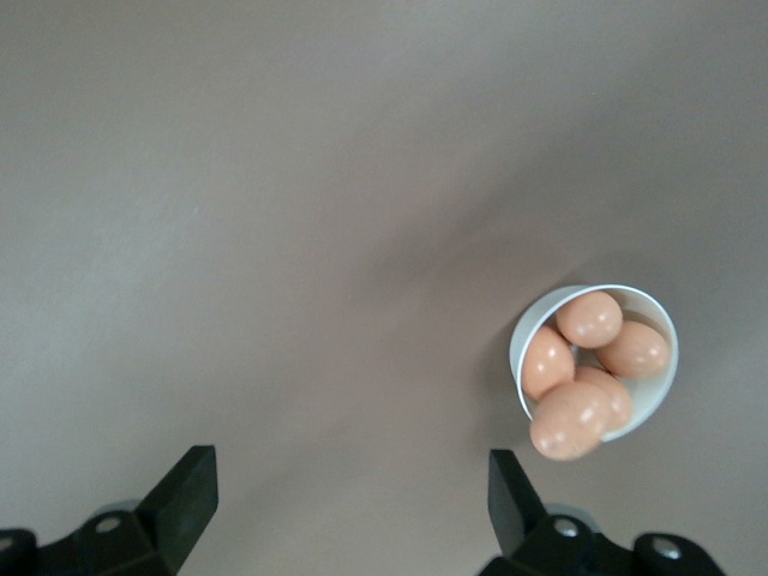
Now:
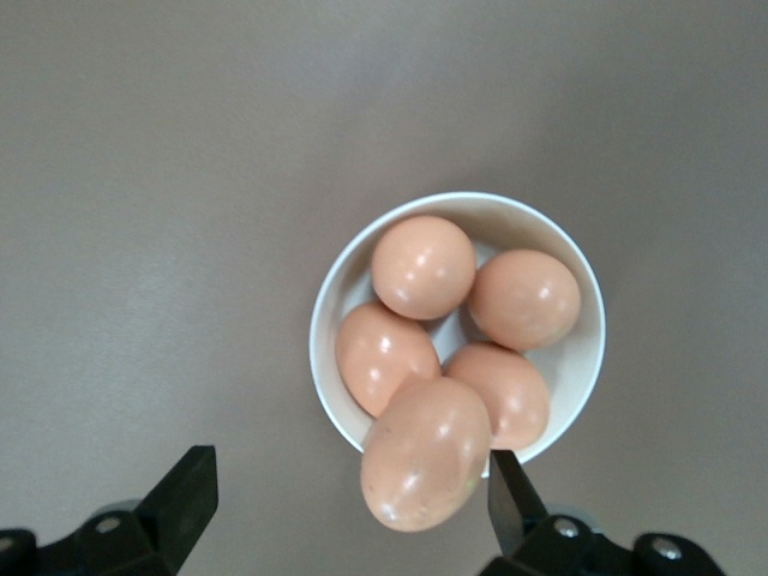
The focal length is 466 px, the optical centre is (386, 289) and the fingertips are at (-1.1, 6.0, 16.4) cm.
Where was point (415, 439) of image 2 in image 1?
[570, 413]
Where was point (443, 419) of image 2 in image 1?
[588, 405]
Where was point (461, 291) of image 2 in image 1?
[611, 339]
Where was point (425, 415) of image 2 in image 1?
[578, 401]
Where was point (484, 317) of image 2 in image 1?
[612, 354]
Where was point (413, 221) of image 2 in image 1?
[599, 294]
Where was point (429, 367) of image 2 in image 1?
[570, 374]
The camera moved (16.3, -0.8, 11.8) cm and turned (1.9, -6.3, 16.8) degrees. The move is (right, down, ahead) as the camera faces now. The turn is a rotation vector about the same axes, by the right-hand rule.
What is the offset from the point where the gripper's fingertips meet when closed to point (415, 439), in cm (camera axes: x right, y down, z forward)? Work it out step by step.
In image 1: (570, 413)
Lens distortion: small
With the camera's turn undone = (570, 413) rotated by (-1.9, 6.3, -16.8) degrees = (666, 367)
Disparity in x = 666 - 415 = 251 px
Pixels from centre = 666 - 386 = 280 px
Depth = (focal length * move right - pixels from centre * move ahead) / disparity = (466 * 16.3 - 280 * 11.8) / 251 = (7595.8 - 3304) / 251 = 4291.8 / 251 = 17.1 cm
Right of the camera = (x - centre x) * depth / focal length = (415 - 386) * 17.1 / 466 = 1.1 cm
Down from the camera = (y - centre y) * depth / focal length = (439 - 289) * 17.1 / 466 = 5.5 cm
From the fingertips = (right, down, depth) - fingertips = (1.1, 5.5, 17.1) - (-1.1, 6.0, 16.4) = (2.2, -0.5, 0.7) cm
Between the fingers? maybe
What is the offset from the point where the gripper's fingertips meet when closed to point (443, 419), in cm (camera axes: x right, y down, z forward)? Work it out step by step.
In image 1: (588, 405)
Lens distortion: small
With the camera's turn undone = (588, 405) rotated by (-1.9, 6.3, -16.8) degrees = (683, 353)
Disparity in x = 683 - 443 = 240 px
Pixels from centre = 683 - 386 = 297 px
Depth = (focal length * move right - pixels from centre * move ahead) / disparity = (466 * 16.3 - 297 * 11.8) / 240 = (7595.8 - 3504.6) / 240 = 4091.2 / 240 = 17.0 cm
Right of the camera = (x - centre x) * depth / focal length = (443 - 386) * 17.0 / 466 = 2.1 cm
Down from the camera = (y - centre y) * depth / focal length = (419 - 289) * 17.0 / 466 = 4.7 cm
From the fingertips = (right, down, depth) - fingertips = (2.1, 4.7, 17.0) - (-1.1, 6.0, 16.4) = (3.2, -1.3, 0.6) cm
Between the fingers? maybe
